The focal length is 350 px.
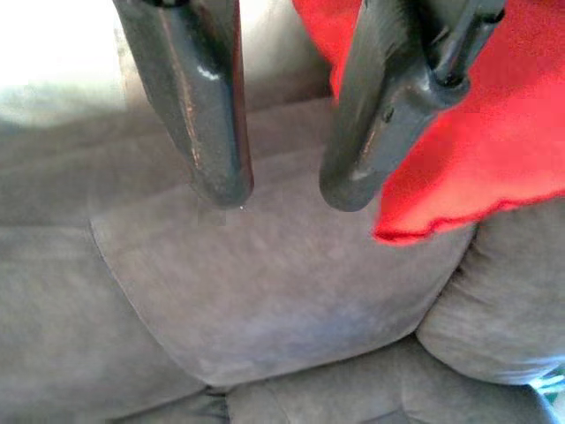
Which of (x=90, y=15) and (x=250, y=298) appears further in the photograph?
(x=90, y=15)

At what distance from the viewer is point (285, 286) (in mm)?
450

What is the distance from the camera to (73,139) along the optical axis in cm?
50.3

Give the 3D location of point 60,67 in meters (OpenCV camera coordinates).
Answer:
(-0.405, -0.261, 0.621)

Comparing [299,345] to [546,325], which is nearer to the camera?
[546,325]

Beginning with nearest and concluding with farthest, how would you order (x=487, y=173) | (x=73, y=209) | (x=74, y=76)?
(x=487, y=173), (x=73, y=209), (x=74, y=76)

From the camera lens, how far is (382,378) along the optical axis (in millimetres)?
735

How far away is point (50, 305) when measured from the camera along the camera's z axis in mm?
426

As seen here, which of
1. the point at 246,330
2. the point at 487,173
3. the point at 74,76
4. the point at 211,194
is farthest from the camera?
the point at 74,76

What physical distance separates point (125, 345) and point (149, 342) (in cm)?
3.3

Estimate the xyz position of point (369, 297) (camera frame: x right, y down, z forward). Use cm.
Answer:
(12.4, 12.5, 50.9)

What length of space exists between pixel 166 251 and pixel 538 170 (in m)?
0.369

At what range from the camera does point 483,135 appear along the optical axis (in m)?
0.247

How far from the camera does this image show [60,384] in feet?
1.713

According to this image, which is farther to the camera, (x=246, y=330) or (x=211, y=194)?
(x=246, y=330)

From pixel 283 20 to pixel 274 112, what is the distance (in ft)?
0.924

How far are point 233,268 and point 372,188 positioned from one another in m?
0.355

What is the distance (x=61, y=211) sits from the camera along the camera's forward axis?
41.0 centimetres

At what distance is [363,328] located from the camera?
23.38 inches

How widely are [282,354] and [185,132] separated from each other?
0.608 metres

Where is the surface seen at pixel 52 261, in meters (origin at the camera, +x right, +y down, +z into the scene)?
(-0.273, 0.057, 0.405)

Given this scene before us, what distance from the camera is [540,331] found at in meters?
0.494

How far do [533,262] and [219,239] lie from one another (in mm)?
371
